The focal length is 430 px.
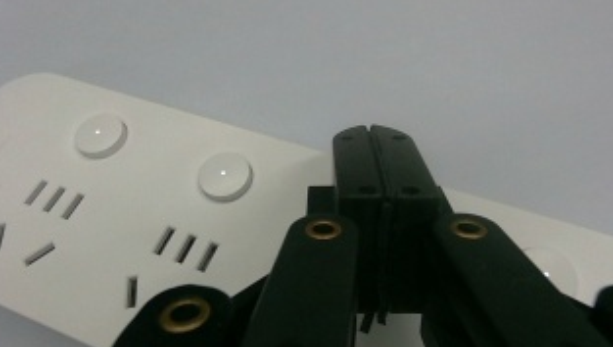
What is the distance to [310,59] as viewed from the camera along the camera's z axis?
0.19 meters

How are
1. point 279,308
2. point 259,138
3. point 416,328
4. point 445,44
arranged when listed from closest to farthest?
point 279,308 → point 416,328 → point 259,138 → point 445,44

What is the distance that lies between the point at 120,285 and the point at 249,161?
0.05 metres

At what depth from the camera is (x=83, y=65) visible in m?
0.20

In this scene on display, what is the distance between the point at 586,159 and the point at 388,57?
0.288 ft

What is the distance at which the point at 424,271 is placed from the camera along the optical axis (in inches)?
3.21

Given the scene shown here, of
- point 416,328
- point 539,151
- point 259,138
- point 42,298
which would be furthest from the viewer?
point 539,151

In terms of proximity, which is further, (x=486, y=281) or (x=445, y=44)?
(x=445, y=44)

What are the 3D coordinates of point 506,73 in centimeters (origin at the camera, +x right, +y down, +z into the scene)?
(8.3, -4.1, 17.1)

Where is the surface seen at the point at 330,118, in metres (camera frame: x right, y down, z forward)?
(0.010, -0.022, 0.169)

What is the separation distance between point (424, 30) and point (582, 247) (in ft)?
0.41

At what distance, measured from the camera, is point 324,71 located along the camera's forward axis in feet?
0.60

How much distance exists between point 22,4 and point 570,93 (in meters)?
0.27

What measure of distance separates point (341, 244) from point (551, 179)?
0.11 m

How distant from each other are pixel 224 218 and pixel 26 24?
179 mm

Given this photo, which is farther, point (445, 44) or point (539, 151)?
point (445, 44)

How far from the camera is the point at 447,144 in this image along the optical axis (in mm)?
156

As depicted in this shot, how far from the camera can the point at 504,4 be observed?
19.3 cm

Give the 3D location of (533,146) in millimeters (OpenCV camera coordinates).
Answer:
(84, -10, 151)

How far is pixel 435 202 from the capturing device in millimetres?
80

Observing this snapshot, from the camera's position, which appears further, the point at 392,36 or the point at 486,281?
the point at 392,36

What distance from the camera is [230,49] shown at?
19.6 cm

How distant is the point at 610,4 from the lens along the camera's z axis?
7.32 inches
